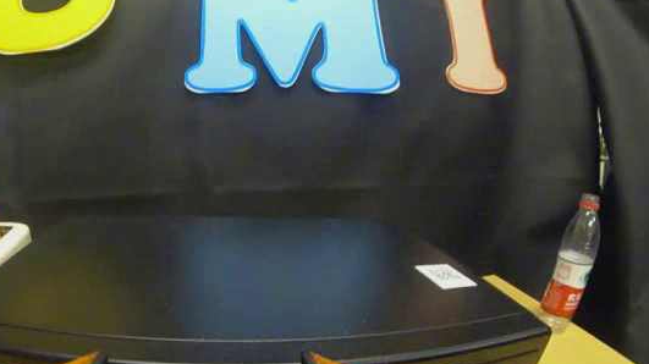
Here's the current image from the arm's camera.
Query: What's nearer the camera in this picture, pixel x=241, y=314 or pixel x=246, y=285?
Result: pixel x=241, y=314
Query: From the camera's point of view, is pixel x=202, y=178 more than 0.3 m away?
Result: yep
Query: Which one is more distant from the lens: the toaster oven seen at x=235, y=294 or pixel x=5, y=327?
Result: the toaster oven seen at x=235, y=294
